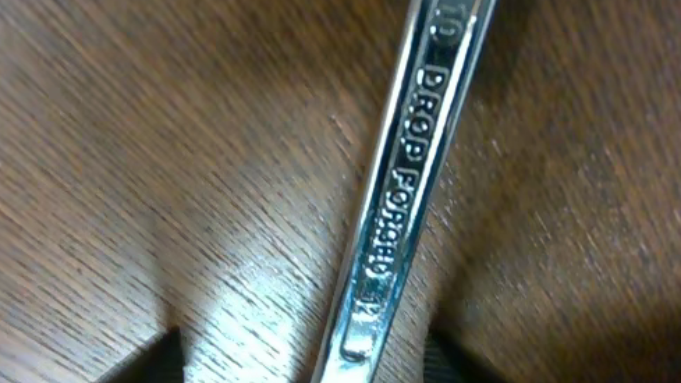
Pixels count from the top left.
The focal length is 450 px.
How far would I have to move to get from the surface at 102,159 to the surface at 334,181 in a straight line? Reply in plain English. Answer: Around 1.6 inches, point to point.
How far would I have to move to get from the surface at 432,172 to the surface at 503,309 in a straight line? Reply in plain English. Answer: Around 1.7 inches, point to point.
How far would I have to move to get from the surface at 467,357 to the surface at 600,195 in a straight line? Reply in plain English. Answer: Around 1.5 inches, point to point.
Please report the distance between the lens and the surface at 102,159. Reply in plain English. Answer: Approximately 2.9 inches.
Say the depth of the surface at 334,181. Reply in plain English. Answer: 3.1 inches or so.
